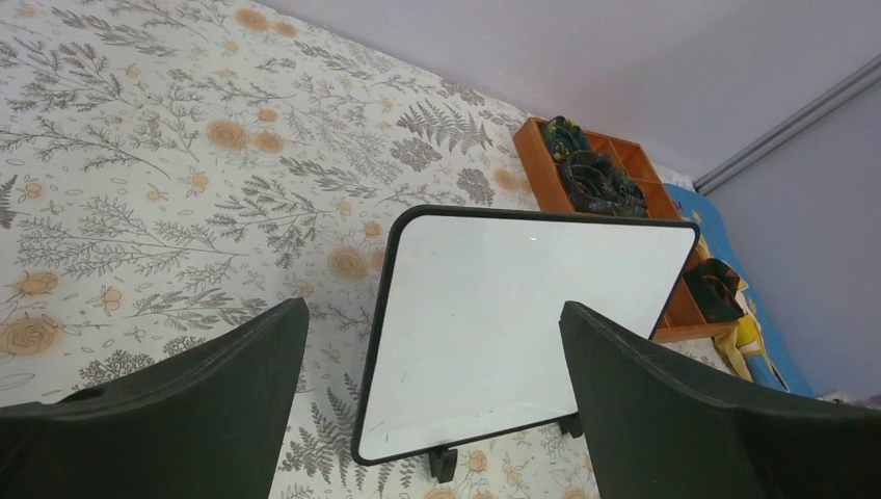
### how far the whiteboard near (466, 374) from gripper fingers
Measure in cm.
20.6 centimeters

